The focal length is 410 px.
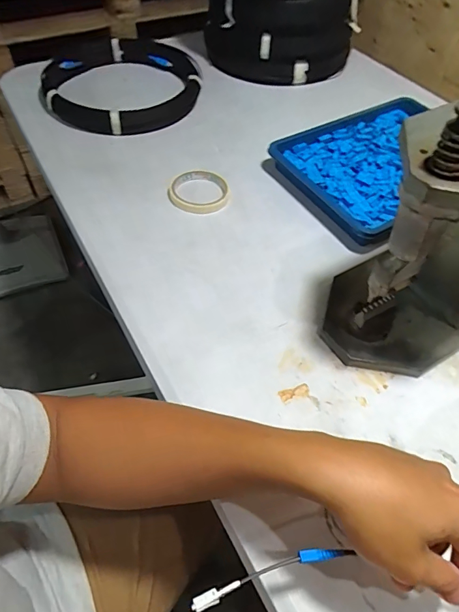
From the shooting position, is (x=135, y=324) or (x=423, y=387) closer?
(x=423, y=387)

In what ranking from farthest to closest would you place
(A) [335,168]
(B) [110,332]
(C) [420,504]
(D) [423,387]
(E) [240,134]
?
(B) [110,332]
(E) [240,134]
(A) [335,168]
(D) [423,387]
(C) [420,504]

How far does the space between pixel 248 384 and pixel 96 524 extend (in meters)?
0.238

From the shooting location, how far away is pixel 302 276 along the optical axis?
0.530 metres

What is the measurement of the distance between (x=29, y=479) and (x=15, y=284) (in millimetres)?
1189

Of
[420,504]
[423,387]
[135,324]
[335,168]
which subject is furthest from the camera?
[335,168]

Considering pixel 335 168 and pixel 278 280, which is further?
pixel 335 168

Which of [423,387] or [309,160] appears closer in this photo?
[423,387]

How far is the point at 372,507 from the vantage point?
26.0 cm

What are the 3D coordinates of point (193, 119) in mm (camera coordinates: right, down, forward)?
(-65, -339, 745)

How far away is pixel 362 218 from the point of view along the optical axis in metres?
0.580

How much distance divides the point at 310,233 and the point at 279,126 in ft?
1.135

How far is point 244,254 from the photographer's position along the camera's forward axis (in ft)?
1.788

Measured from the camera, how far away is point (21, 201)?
1.626 meters

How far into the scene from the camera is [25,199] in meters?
1.625

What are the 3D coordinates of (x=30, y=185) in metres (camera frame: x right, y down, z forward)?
(-0.770, -0.466, 1.588)

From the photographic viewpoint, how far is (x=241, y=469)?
0.940 feet

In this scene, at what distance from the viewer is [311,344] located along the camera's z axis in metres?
0.473

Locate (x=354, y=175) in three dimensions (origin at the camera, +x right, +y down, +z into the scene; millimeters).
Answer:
(192, -200, 630)

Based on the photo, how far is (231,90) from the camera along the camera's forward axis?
77.0cm

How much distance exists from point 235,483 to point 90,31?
4.647ft

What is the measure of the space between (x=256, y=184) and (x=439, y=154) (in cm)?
36.4

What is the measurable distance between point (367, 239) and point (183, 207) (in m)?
0.263
